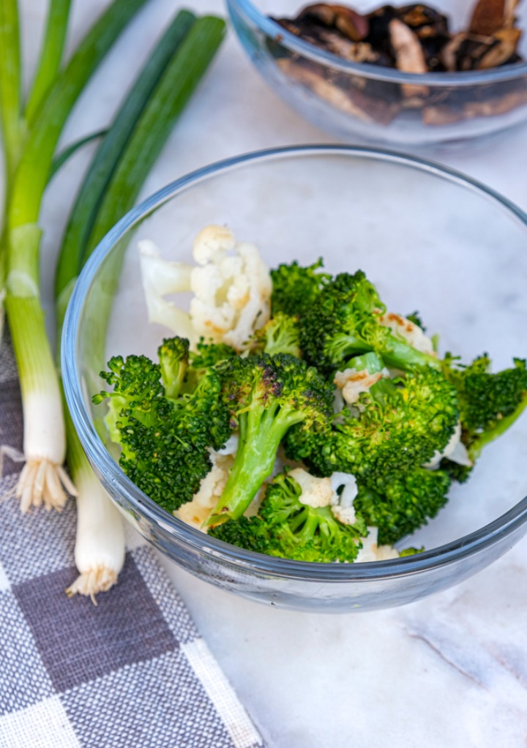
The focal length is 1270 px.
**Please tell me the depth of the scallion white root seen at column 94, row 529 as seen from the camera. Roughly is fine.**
~40 cm

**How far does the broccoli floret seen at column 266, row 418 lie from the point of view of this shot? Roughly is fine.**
~38 cm

